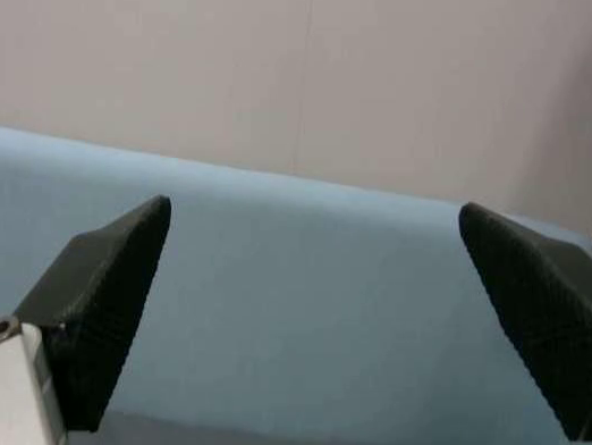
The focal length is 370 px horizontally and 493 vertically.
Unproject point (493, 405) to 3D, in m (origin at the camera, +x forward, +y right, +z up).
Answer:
(0.433, 0.229, -0.159)

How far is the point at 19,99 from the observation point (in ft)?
2.342

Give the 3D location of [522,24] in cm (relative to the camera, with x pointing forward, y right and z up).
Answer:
(77.8, 47.6, 31.3)

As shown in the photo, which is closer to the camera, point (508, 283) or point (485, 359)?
point (508, 283)

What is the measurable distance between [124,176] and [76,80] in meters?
0.473

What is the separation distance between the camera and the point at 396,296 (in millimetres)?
400

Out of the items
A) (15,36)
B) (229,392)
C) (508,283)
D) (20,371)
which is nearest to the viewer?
(20,371)

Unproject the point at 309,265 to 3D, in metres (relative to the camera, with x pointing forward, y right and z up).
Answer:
(0.388, 0.013, -0.033)

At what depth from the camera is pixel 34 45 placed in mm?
700

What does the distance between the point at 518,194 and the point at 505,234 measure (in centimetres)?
87.2

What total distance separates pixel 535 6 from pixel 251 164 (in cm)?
64.7

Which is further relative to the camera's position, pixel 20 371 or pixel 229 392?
pixel 229 392

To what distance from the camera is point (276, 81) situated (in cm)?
76.5

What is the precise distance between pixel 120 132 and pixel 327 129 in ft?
1.420

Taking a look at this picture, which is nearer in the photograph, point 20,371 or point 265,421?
point 20,371

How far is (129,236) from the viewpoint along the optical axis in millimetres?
94

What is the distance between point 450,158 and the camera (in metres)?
0.828

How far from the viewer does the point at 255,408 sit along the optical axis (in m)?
0.412

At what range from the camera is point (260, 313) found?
39.4cm

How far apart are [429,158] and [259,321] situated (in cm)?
57.7

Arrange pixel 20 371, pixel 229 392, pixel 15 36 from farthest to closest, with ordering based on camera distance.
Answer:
1. pixel 15 36
2. pixel 229 392
3. pixel 20 371

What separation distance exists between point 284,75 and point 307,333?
486mm

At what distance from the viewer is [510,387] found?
430mm
